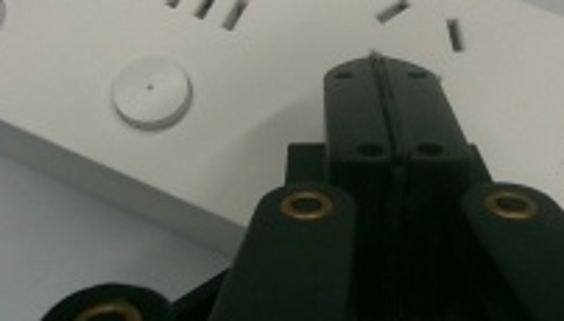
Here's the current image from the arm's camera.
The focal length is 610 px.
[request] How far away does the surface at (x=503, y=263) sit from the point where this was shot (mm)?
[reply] Looks like 63mm.
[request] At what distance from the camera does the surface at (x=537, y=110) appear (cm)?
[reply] The depth is 12cm.
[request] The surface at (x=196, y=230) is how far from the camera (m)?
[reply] Approximately 0.13m.
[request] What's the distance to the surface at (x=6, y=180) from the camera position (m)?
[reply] Roughly 0.15m.
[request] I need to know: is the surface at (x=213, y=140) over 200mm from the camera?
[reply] No
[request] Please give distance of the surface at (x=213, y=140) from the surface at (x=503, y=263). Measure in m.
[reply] ~0.07m
